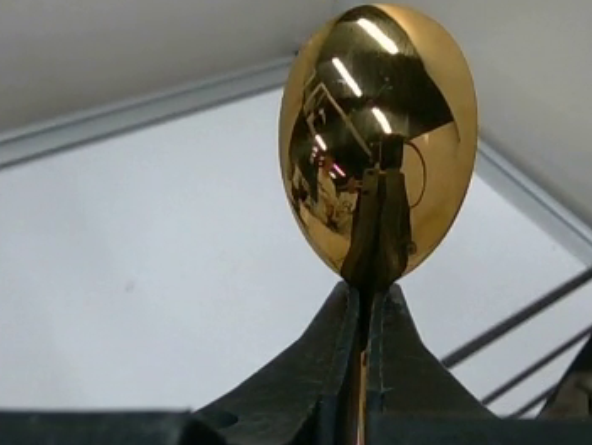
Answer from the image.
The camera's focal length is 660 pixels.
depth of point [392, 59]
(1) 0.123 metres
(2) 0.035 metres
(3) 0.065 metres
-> 1
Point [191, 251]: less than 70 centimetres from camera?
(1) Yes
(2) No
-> 1
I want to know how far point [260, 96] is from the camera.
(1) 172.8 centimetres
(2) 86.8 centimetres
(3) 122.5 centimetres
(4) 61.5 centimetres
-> 4
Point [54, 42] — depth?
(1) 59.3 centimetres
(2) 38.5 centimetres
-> 1
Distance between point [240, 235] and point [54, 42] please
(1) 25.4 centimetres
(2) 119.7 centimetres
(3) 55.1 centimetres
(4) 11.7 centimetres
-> 1
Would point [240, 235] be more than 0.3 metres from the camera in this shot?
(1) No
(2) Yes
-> 2
